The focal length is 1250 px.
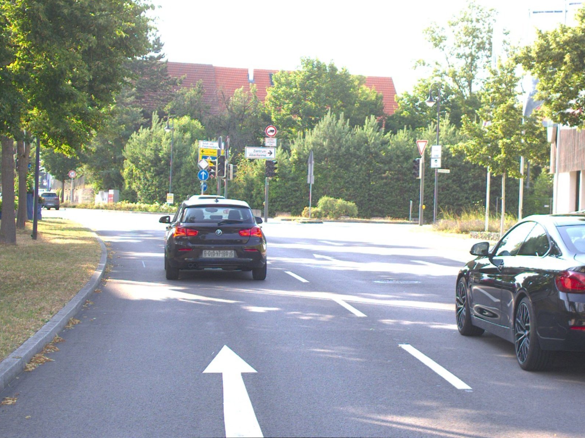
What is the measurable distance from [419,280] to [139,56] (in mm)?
9919

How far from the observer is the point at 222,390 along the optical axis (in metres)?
9.89

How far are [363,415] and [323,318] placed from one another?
6.87 m

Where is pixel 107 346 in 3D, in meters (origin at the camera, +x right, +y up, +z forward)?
(-1.85, -1.27, 12.54)

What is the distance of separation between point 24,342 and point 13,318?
6.53ft

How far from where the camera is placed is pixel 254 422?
27.6 ft

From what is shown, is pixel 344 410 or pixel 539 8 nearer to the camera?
pixel 344 410

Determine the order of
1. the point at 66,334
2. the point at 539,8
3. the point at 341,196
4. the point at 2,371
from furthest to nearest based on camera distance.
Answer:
the point at 341,196 > the point at 539,8 > the point at 66,334 > the point at 2,371

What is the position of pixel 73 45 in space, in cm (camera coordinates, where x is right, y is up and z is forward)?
(-321, 253, 1832)

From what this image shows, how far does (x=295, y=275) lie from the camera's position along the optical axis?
78.9 feet

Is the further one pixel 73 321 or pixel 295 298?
pixel 295 298

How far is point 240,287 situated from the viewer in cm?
2041

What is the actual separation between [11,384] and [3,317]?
4.55m

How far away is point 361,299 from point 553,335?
8.36 meters

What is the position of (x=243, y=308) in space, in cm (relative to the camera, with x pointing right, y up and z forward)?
(-66, -119, 1683)

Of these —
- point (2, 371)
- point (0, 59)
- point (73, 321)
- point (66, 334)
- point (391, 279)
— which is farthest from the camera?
point (391, 279)

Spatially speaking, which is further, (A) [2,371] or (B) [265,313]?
(B) [265,313]

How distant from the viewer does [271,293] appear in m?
19.4

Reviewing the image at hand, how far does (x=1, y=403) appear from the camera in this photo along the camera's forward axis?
29.8ft

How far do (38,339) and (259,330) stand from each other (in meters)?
3.00

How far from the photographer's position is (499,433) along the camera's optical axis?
820cm

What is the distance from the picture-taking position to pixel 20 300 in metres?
15.9

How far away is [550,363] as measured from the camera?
10.3 meters
